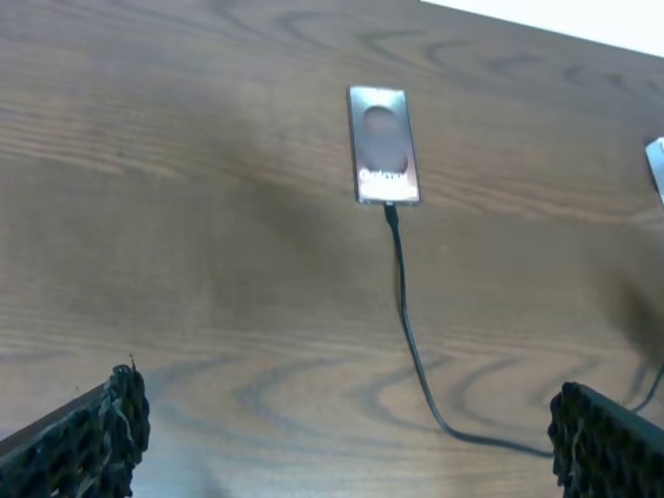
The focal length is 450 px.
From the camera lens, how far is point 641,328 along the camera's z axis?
533mm

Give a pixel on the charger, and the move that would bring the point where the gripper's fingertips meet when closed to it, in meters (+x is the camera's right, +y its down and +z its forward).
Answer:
(404, 305), offset (0.073, 0.026, 0.379)

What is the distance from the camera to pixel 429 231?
518 millimetres

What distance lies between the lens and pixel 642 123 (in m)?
0.677

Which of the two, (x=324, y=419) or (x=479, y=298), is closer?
(x=324, y=419)

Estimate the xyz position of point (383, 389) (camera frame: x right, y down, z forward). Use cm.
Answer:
(5.2, 13.8, 43.9)

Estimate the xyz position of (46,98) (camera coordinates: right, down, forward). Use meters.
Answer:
(-0.294, -0.155, 0.477)

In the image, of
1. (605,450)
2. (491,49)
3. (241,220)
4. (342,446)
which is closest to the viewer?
(605,450)

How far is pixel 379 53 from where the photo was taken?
23.80 inches

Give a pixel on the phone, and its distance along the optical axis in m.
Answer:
(382, 145), 0.537 m

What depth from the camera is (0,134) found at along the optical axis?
453 mm

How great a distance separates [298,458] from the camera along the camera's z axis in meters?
0.401

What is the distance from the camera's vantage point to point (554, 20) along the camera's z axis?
2.272 ft

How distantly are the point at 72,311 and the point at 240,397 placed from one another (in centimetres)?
16.6

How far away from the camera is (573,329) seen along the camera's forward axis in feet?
1.676

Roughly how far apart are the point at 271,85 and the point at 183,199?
18.4cm

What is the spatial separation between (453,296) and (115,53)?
1.529 feet

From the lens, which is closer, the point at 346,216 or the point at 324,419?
the point at 324,419

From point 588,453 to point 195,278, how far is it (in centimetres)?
39.9
